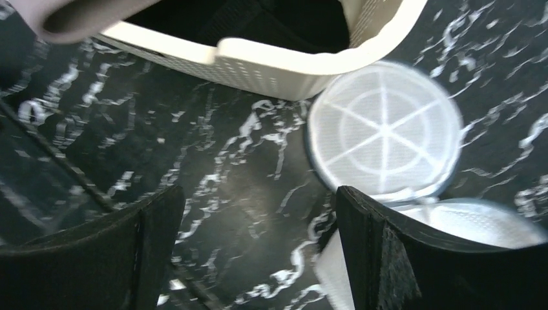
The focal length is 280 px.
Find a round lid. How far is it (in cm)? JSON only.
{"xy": [385, 122], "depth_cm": 28.7}
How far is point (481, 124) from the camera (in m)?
0.31
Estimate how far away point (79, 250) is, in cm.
6.6
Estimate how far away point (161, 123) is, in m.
0.32
